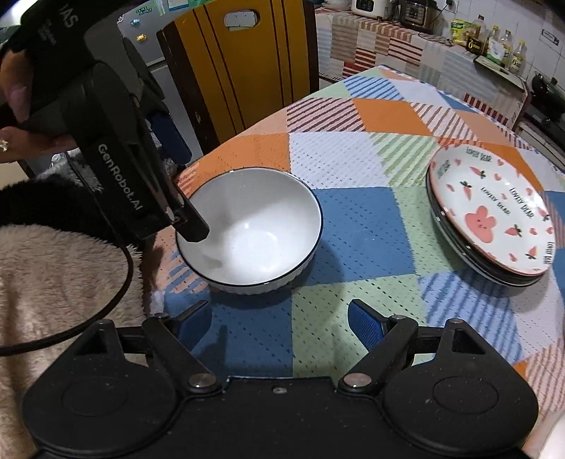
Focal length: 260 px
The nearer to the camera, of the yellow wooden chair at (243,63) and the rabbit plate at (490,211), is the rabbit plate.
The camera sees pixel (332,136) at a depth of 356 mm.
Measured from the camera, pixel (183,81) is 418 mm away.
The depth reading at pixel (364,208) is 280 mm.
